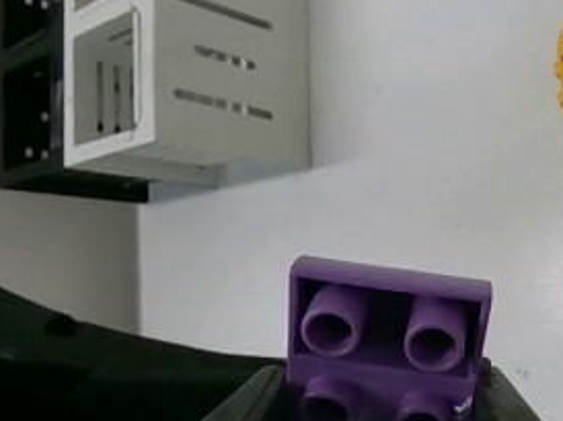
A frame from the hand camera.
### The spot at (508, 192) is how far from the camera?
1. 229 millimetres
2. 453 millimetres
2

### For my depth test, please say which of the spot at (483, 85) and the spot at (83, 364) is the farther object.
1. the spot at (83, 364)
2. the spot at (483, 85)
2

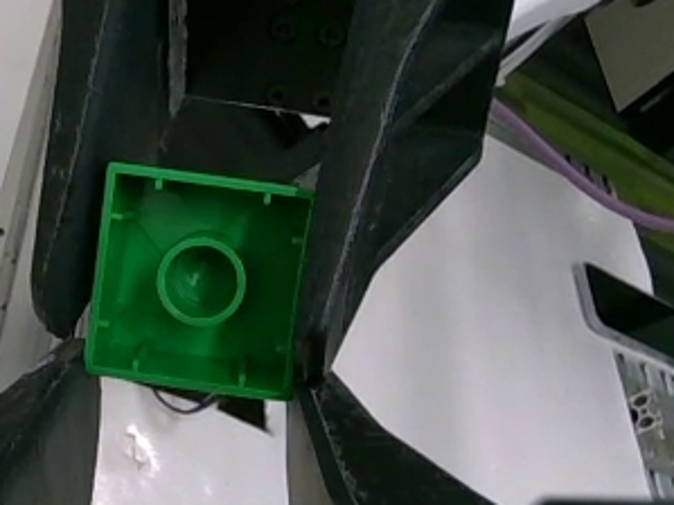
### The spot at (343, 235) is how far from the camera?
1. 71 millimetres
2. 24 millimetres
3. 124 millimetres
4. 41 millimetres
3

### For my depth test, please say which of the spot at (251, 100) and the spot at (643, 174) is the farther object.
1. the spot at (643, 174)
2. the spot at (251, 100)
1

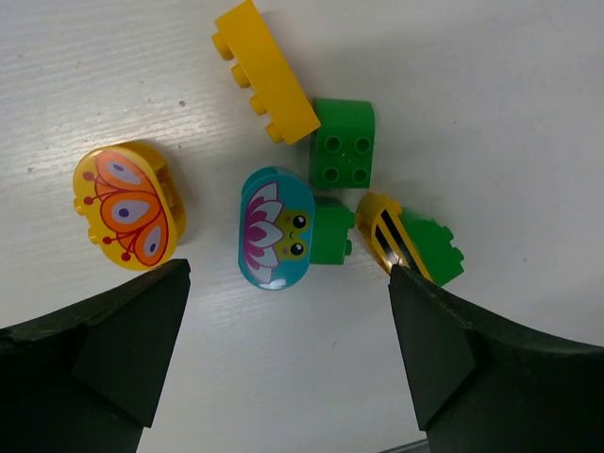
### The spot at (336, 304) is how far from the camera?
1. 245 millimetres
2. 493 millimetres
1

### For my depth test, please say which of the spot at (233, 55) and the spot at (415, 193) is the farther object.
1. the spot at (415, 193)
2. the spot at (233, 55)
1

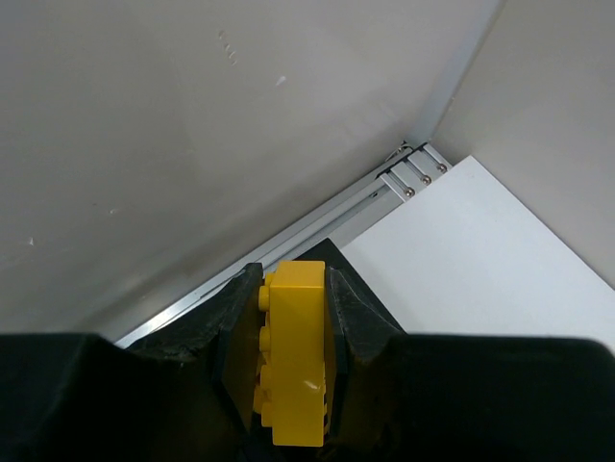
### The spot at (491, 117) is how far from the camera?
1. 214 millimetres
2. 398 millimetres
2

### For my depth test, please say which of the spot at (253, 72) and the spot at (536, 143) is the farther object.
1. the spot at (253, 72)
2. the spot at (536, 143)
2

